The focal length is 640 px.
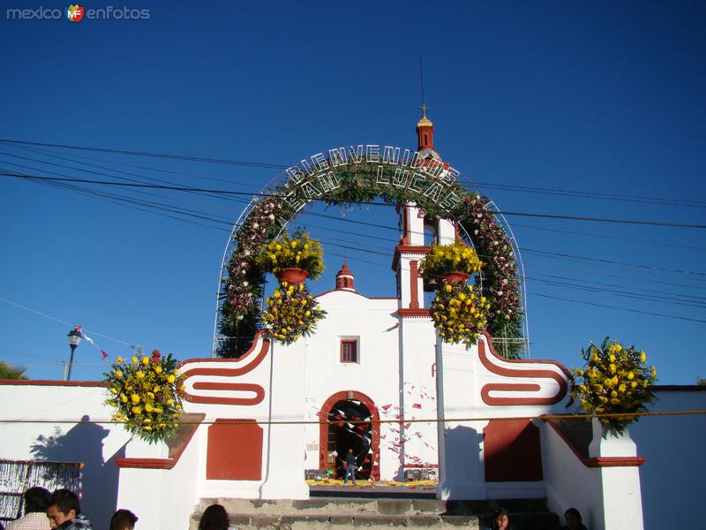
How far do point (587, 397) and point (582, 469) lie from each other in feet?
3.13

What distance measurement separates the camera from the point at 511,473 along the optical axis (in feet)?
30.7

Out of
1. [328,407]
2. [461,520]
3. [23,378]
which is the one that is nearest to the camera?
[461,520]

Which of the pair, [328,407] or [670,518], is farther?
[328,407]

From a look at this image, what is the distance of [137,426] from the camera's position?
8.32 metres

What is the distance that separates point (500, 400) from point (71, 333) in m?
7.61

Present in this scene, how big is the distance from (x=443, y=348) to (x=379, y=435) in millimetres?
11487

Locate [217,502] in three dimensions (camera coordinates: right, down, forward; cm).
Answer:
(-194, 339, 921)

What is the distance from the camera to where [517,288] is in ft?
37.5

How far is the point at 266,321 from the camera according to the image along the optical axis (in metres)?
10.1

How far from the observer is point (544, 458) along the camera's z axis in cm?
935

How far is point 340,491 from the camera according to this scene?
37.2ft

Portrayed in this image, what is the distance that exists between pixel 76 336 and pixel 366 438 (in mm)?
11361

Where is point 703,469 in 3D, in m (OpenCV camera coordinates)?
(5.11, 2.98, 9.39)

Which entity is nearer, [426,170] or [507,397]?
[507,397]

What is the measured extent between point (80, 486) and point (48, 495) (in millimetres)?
2754

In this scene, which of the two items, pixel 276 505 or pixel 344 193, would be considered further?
pixel 344 193

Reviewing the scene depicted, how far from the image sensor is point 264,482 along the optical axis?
371 inches

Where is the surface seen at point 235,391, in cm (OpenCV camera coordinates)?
(-182, 196, 998)

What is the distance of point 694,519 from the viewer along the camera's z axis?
362 inches

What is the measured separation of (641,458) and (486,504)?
7.89 ft

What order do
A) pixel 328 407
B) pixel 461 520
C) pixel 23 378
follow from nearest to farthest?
pixel 461 520 < pixel 23 378 < pixel 328 407

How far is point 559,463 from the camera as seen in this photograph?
8859mm
